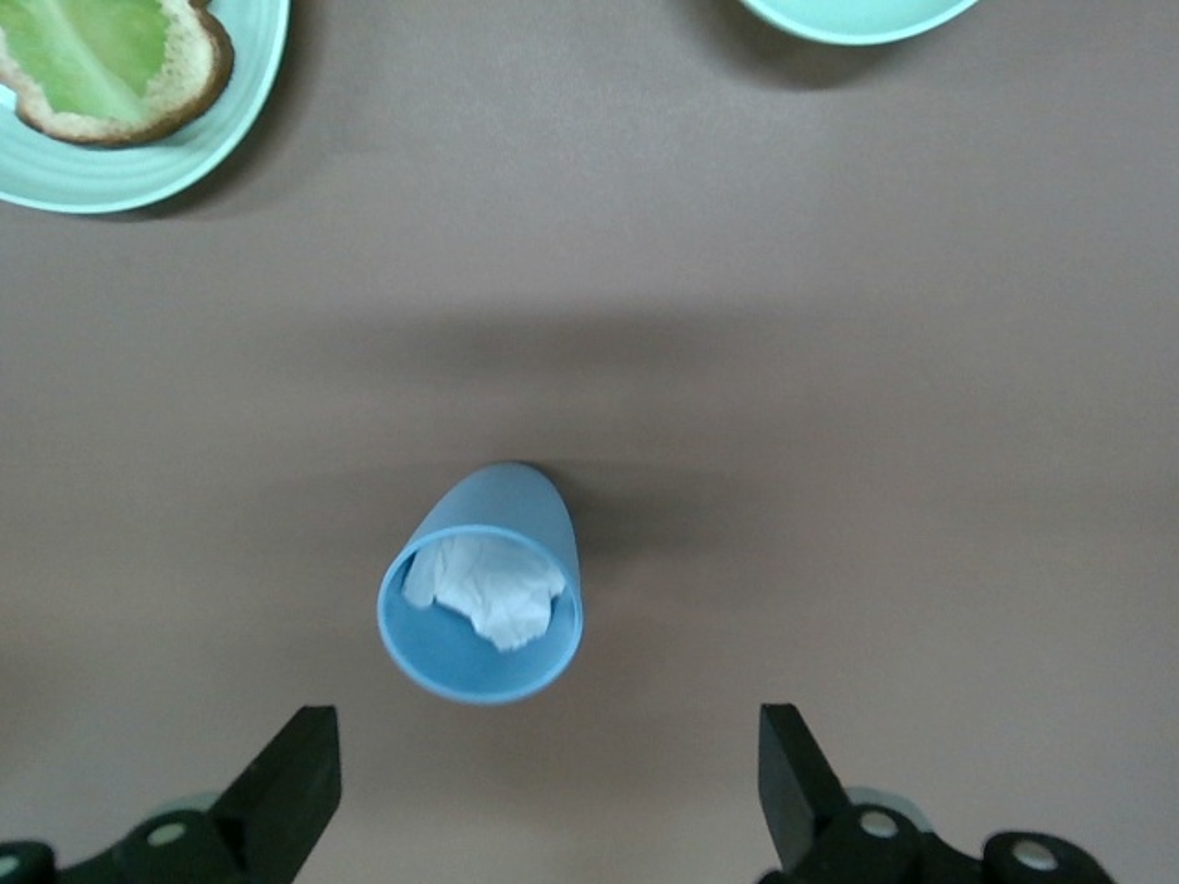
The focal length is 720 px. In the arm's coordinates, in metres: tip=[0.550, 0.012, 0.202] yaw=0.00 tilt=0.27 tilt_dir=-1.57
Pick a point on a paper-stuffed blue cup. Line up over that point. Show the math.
Paper-stuffed blue cup: at (501, 520)
Where the gripper would land: (574, 428)
Offset right in the image ≈ -0.026 m
Offset up in the image ≈ -0.006 m
Image right, in the arm's axes = (cos(yaw), sin(yaw)) = (cos(0.00), sin(0.00)) = (1.000, 0.000)
Image up, in the arm's axes = (-sin(yaw), cos(yaw)) = (0.000, 1.000)
Move = offset right * image right + offset up * image up = -0.026 * (1.000, 0.000) + (-0.006) * (0.000, 1.000) = (-0.026, -0.006) m
New position = tip + move = (0.550, 0.012) + (-0.026, -0.006) = (0.524, 0.006) m
Distance to move = sqrt((-0.026)^2 + (-0.006)^2) = 0.027 m
Lined up already (within 0.02 m)? 0.027 >= 0.02, so no
